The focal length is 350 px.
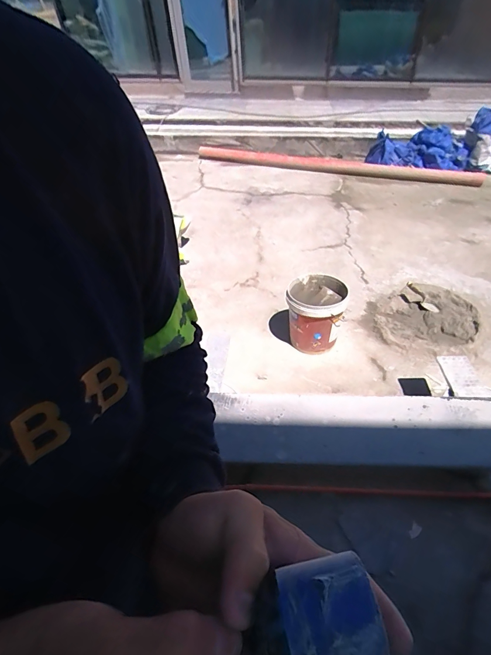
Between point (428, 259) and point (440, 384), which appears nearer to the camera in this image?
point (440, 384)

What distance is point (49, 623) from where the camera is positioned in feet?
0.454

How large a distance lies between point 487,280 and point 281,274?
1.280 meters

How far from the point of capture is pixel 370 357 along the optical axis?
1.748m

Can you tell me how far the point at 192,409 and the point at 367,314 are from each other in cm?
185.8

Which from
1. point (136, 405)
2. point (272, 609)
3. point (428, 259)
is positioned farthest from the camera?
point (428, 259)

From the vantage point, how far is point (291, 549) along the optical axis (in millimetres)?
187

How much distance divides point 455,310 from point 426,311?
0.158m

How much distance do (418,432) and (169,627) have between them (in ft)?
3.892

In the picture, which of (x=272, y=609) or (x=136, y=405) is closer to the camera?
(x=272, y=609)

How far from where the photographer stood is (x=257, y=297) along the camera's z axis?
2206mm

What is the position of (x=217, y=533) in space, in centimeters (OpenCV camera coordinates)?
(-1.5, 10.9, 17.8)

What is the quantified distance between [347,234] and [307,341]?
1310 millimetres

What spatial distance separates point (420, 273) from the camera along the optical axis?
2.304m

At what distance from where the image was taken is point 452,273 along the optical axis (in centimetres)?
222.2

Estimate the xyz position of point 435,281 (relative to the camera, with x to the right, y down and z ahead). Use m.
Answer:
(1.249, -0.295, 2.245)

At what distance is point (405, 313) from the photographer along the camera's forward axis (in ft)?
6.424

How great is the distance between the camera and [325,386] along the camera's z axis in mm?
1604

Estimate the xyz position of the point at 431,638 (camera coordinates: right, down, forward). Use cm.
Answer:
(54.0, 90.3, 87.6)

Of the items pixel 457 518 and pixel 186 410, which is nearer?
pixel 186 410

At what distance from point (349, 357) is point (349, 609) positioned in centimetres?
168.2

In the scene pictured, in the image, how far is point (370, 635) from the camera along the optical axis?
13.2 centimetres

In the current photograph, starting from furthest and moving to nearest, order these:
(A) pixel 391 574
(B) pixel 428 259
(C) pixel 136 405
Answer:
(B) pixel 428 259 > (A) pixel 391 574 > (C) pixel 136 405
